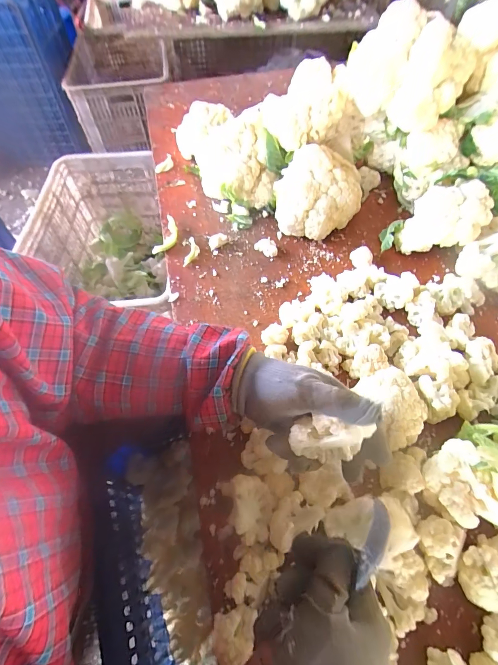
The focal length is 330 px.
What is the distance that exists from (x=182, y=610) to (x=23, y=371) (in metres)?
0.48

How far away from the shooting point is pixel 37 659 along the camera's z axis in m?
0.19

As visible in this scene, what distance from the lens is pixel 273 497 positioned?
347mm

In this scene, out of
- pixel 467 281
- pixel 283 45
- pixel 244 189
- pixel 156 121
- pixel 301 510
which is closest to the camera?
pixel 301 510

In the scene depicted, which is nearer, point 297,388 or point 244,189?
point 297,388

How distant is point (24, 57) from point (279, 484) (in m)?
1.46

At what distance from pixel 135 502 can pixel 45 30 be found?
4.535 feet

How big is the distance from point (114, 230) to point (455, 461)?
983 mm

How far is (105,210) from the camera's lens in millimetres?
1006

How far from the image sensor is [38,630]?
0.18m

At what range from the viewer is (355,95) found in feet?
1.86

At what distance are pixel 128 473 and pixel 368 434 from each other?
1.490 ft

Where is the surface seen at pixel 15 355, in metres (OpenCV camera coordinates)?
(-0.151, 0.015, 0.214)

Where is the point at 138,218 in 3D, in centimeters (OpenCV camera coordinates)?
(-32.3, -33.1, 96.1)

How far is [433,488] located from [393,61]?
59.5cm

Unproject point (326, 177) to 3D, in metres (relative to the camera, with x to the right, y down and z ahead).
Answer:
(0.125, -0.250, 0.531)

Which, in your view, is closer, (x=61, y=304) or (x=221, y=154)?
(x=61, y=304)

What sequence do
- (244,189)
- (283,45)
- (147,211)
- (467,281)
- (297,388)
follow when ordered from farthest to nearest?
(283,45)
(147,211)
(244,189)
(467,281)
(297,388)

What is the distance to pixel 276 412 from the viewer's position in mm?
284

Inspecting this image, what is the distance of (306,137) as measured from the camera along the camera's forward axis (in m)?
0.56

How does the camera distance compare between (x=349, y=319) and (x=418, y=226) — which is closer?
(x=349, y=319)

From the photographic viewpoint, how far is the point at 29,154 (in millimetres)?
1249

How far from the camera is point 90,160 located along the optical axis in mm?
870
